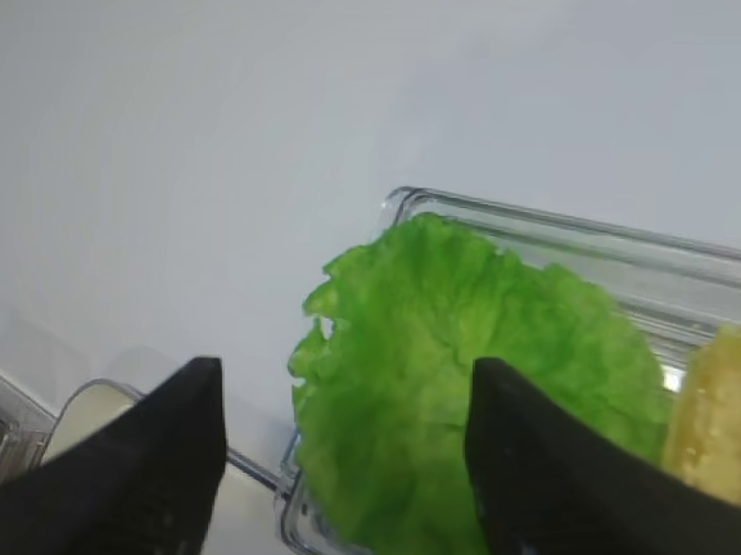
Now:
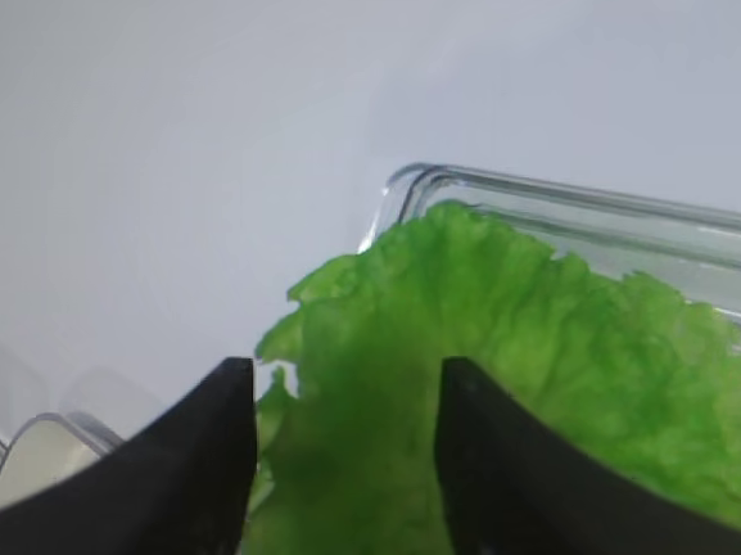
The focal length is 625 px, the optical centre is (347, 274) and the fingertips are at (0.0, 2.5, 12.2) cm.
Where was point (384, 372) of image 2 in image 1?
[388, 319]
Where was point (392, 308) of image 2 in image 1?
[392, 280]
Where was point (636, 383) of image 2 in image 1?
[551, 336]
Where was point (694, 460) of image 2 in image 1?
[588, 385]
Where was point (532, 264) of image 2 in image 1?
[483, 256]
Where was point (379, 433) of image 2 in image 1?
[385, 359]
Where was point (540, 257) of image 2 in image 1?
[488, 252]
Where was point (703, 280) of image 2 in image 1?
[595, 269]
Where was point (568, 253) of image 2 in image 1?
[506, 249]
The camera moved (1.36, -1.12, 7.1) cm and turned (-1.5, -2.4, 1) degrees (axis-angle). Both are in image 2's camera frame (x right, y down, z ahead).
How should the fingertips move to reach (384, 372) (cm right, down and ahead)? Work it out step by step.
Match in image 1: (388, 319)
Lens distortion: small
Corrected for the turn = (388, 319) rotated by (1.5, 2.4, -1) degrees = (415, 302)
Disparity in y = 302 − 372 = -70 px
Pixels from centre = 302 − 274 = 28 px
Depth = (focal length × move down − pixels from centre × move ahead) ÷ disparity = (625 × (-1.12) − 28 × 7.1) ÷ (-70) = (-700 − 198.8) ÷ (-70) = -898.8 ÷ (-70) = 12.8 cm
Right of the camera = (x − centre x) × depth ÷ focal length = (384 − 347) × 12.8 ÷ 625 = 0.8 cm
Down from the camera = (y − centre y) × depth ÷ focal length = (372 − 274) × 12.8 ÷ 625 = 2.0 cm
Offset = (right, down, depth) − fingertips = (0.8, 2.0, 12.8) − (0.0, 2.5, 12.2) = (0.8, -0.5, 0.6) cm
If I closed now, would that point be between the fingertips? maybe
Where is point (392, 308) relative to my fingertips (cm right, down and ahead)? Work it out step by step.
Match in image 1: (392, 280)
Lens distortion: small
Corrected for the turn = (392, 280) rotated by (1.5, 2.4, -1) degrees = (418, 263)
Disparity in y = 263 − 308 = -45 px
Pixels from centre = 263 − 274 = -11 px
Depth = (focal length × move down − pixels from centre × move ahead) ÷ disparity = (625 × (-1.12) − (-11) × 7.1) ÷ (-45) = (-700 − (-78.1)) ÷ (-45) = -621.9 ÷ (-45) = 13.8 cm
Right of the camera = (x − centre x) × depth ÷ focal length = (392 − 347) × 13.8 ÷ 625 = 1.0 cm
Down from the camera = (y − centre y) × depth ÷ focal length = (308 − 274) × 13.8 ÷ 625 = 0.8 cm
Offset = (right, down, depth) − fingertips = (1.0, 0.8, 13.8) − (0.0, 2.5, 12.2) = (1.0, -1.7, 1.6) cm
If I closed now, would that point be between the fingertips? no
